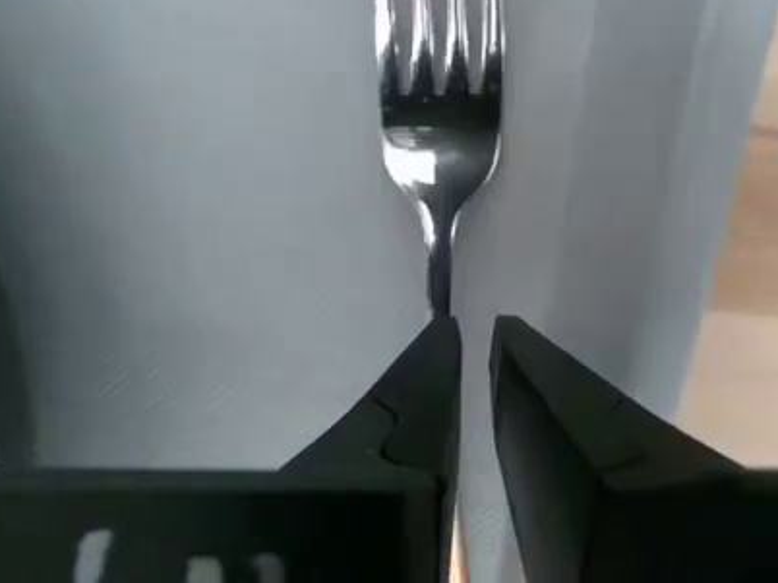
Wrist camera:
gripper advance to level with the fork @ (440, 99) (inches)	0.3
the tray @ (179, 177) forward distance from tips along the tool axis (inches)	0.5
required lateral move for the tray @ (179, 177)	left
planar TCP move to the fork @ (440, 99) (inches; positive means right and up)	-0.2, 1.6
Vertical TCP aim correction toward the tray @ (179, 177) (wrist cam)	up
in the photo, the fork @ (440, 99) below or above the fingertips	above
